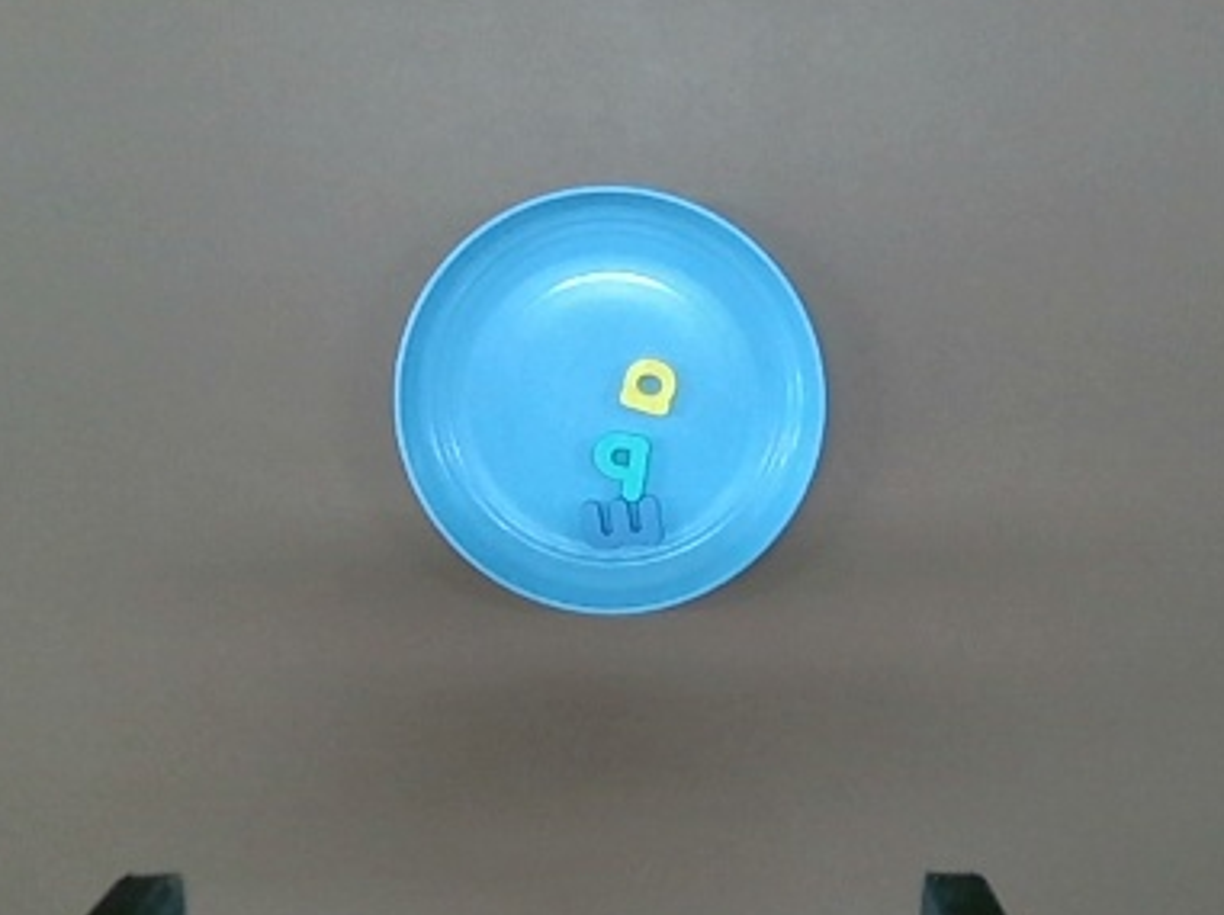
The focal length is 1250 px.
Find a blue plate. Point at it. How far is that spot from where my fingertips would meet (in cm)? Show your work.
Where the fingertips would meet: at (558, 902), depth ≈ 16.4 cm
Blue plate: at (608, 354), depth ≈ 58.3 cm
Forward = object depth − fingertip depth = 58.3 − 16.4 = 41.9 cm
Right of the fingertips ≈ -0.3 cm
Down from the fingertips ≈ -9.8 cm
Straight-line distance = √(forward² + right² + down²) = √(41.9² + (-0.3)² + (-9.8)²) = 43.0 cm
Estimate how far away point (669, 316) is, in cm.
58.0
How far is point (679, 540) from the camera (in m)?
0.590
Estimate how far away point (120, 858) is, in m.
0.629
